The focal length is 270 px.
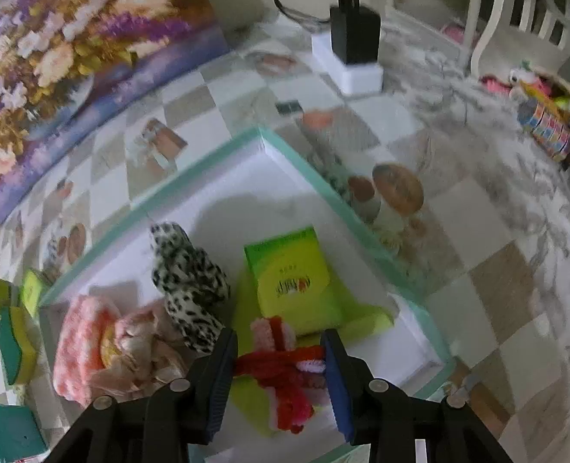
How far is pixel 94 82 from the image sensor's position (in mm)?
274

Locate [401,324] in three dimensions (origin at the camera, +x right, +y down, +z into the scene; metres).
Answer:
(0.078, 0.060, 0.158)

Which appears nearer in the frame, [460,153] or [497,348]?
[497,348]

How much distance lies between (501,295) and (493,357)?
0.049 meters

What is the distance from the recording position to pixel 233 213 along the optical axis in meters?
0.210

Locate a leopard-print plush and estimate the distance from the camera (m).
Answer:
(189, 281), 0.138 m

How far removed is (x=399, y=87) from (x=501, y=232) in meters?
0.192

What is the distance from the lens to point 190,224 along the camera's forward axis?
212 millimetres

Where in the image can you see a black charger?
(355, 35)

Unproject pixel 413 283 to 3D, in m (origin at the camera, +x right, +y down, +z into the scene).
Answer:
(0.092, 0.034, 0.171)

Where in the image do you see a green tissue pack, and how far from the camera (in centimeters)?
(293,281), 15.3 centimeters

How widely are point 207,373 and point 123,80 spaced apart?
0.415 meters

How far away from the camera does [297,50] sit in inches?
12.04

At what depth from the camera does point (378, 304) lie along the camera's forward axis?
0.165 meters

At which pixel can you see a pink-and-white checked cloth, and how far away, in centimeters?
(75, 346), 15.6 centimeters

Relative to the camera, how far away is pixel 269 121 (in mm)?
248

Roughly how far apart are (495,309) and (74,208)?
0.453m

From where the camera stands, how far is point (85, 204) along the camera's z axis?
0.255 meters

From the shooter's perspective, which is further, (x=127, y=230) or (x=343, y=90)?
(x=343, y=90)

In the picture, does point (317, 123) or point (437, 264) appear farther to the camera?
point (317, 123)

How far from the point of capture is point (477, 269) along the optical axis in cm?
16.6
